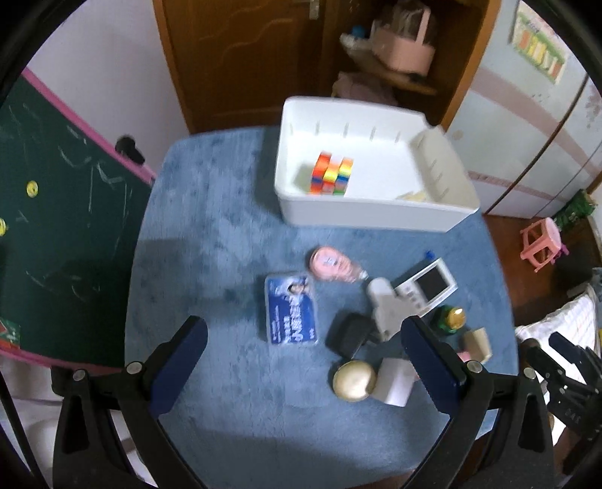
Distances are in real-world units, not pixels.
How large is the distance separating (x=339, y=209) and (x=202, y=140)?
34.0 cm

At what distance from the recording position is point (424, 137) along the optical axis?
394 millimetres

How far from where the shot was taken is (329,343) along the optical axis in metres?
0.269

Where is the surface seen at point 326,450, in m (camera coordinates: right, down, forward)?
(0.031, 0.247, 0.208)

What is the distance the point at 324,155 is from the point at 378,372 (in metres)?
0.311

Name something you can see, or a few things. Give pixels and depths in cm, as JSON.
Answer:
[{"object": "blue counter", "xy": [210, 240], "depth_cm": 32.3}, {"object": "blue card case", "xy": [291, 308], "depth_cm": 25.5}, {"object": "colour cube", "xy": [332, 173], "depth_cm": 31.3}, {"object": "white bin", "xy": [362, 214], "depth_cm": 29.9}]

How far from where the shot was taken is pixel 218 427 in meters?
0.215

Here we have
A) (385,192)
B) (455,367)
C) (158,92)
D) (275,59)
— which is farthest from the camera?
(275,59)

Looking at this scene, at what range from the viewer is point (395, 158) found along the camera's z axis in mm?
409

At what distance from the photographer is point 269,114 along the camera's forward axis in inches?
47.70

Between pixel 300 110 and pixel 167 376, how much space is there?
0.436 metres

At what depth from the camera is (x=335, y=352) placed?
25.5cm

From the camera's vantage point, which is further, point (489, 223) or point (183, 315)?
point (489, 223)

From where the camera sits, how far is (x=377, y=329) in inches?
10.35

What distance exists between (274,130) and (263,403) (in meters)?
0.478

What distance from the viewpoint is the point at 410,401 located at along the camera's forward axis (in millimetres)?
234

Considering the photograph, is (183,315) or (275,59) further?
(275,59)

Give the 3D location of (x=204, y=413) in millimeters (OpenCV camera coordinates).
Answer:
(-123, 204, 223)
